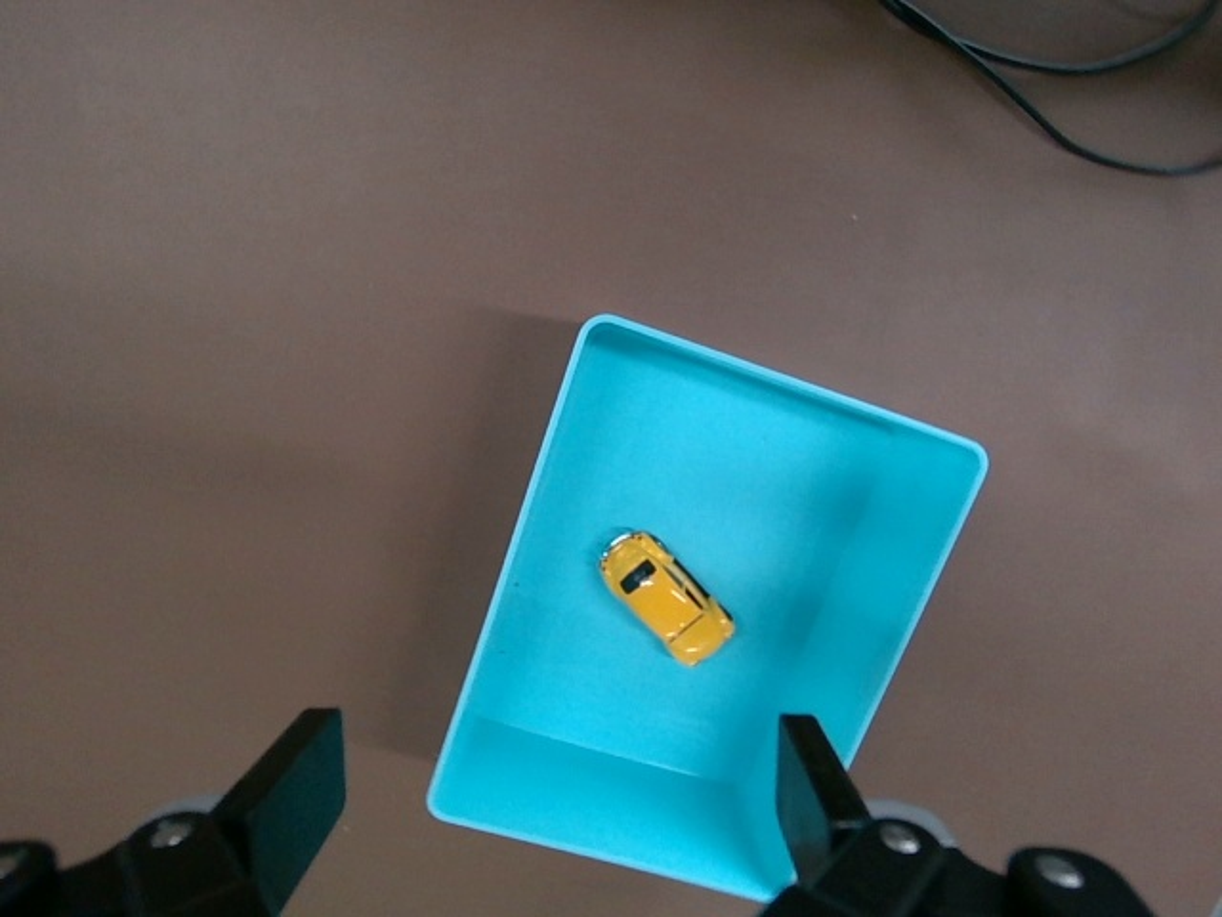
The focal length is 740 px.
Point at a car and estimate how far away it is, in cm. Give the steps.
Location: (665, 600)
Edge pixels: (612, 542), (715, 650)
Span in pixels = sqrt((715 - 612)**2 + (650 - 542)**2) = 149 px
True span ~ 10.3 cm
Depth = focal length * true span / span in pixels = 740 * 10.3 / 149 = 51.2 cm
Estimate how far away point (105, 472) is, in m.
0.49
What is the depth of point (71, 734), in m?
0.53
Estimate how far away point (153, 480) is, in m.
0.49
